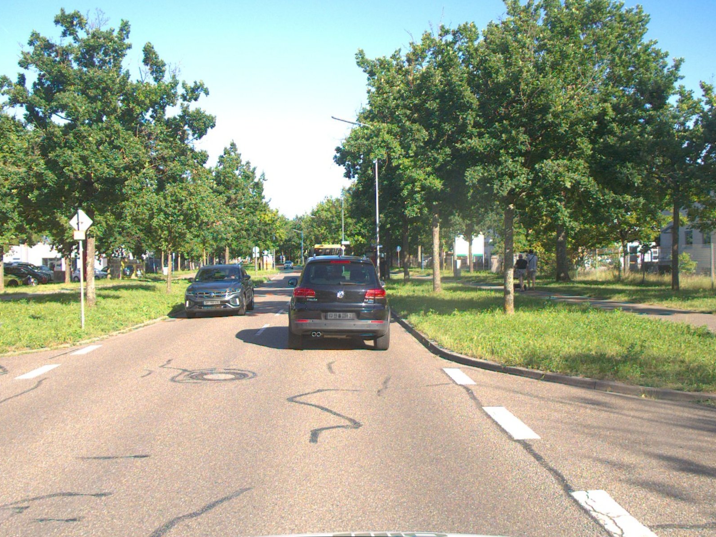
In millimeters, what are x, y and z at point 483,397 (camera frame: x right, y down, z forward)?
(1482, 1451, 8573)

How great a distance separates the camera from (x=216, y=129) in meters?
25.1

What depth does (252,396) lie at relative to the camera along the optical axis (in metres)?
8.42

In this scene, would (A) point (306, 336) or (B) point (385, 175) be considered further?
(B) point (385, 175)

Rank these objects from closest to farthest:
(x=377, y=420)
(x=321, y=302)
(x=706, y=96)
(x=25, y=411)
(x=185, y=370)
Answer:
(x=377, y=420) → (x=25, y=411) → (x=185, y=370) → (x=321, y=302) → (x=706, y=96)

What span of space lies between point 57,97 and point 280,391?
19.7 m

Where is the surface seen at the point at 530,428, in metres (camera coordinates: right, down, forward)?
(1.64, 1.45, 6.90)

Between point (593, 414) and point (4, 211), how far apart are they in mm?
20219

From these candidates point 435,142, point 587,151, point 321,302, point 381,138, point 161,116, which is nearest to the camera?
point 321,302

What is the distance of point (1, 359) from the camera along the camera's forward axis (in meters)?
13.4

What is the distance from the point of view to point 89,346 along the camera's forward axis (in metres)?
15.0

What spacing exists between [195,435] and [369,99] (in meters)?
10.9

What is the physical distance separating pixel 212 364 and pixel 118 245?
5346 centimetres

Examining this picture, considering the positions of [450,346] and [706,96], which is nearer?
[450,346]

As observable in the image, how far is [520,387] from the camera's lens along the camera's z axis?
926 cm

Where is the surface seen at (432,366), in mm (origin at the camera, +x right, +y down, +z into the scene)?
(1146, 1430, 11121)

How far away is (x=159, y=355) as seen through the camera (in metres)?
12.7

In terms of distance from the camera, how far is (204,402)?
8040mm

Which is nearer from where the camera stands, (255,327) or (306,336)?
(306,336)

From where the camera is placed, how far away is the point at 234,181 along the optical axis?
187 feet

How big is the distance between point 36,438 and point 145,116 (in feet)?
63.3

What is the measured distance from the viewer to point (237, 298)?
22.1 m

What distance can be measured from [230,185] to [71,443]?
52151 mm
